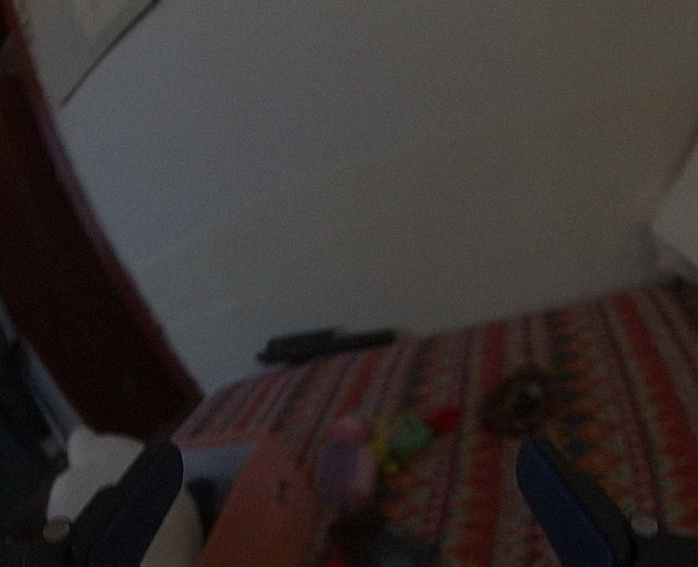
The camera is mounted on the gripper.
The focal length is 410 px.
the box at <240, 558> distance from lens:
28.5cm.
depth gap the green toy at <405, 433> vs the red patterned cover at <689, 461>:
21.1cm.
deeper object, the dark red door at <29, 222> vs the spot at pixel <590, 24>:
The dark red door at <29, 222>.
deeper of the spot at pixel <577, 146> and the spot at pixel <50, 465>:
The spot at pixel <50, 465>.
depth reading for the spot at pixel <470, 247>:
66.5cm.
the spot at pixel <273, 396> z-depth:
70.5cm.
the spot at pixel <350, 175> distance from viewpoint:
67.6cm.
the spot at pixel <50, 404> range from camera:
146.3cm.
